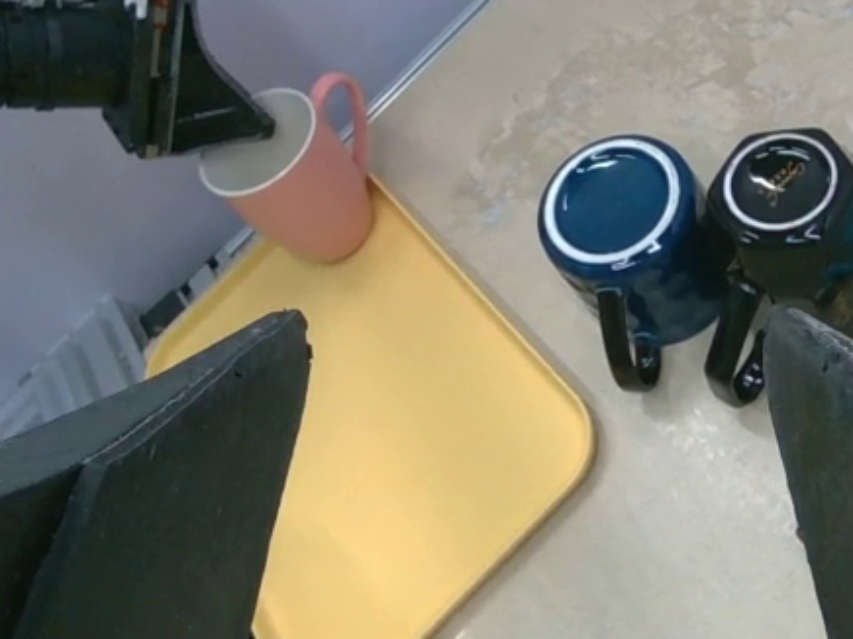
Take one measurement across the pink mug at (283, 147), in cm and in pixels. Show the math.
Actual span ≈ 10.5 cm
Opposite edges: (280, 89), (289, 250)
Span in the image = √((289 - 280)² + (250 - 89)²) = 161 px
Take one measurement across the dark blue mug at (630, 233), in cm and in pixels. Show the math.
Actual span ≈ 11.2 cm
Opposite edges: (584, 148), (687, 337)
Span in the image = √((687 - 584)² + (337 - 148)²) = 215 px
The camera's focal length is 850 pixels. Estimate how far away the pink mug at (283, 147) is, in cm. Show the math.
Distance from the camera = focal length · actual span / span in the image = 850 · 10.5 / 161 = 55.4 cm
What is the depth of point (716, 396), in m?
0.410
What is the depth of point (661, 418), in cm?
44.4
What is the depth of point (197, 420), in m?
0.106
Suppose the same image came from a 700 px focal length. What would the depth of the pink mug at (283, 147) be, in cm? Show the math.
Distance from the camera = focal length · actual span / span in the image = 700 · 10.5 / 161 = 45.7 cm
